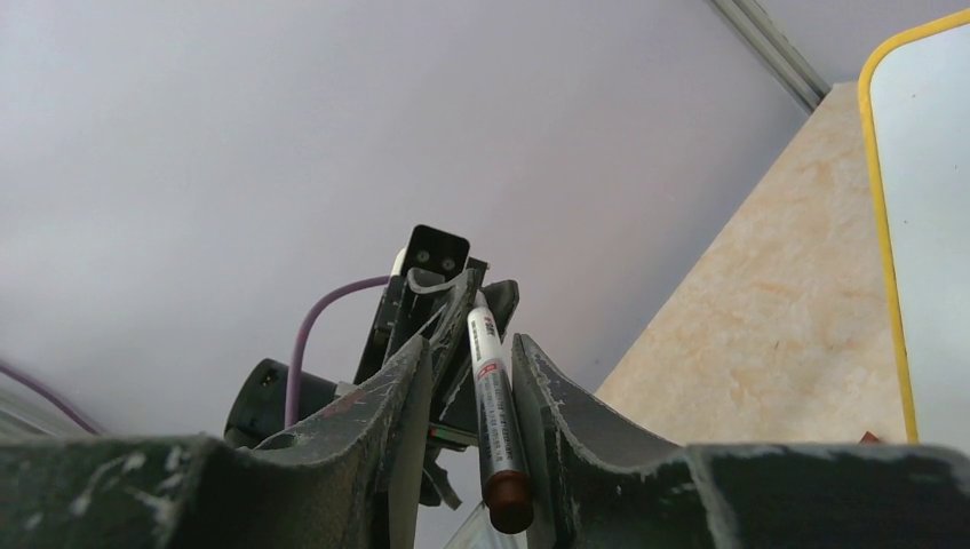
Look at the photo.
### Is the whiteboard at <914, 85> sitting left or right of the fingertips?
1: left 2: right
2

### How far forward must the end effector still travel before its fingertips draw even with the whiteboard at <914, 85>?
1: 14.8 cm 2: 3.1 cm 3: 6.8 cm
1

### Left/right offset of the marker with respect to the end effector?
right 0.8 cm

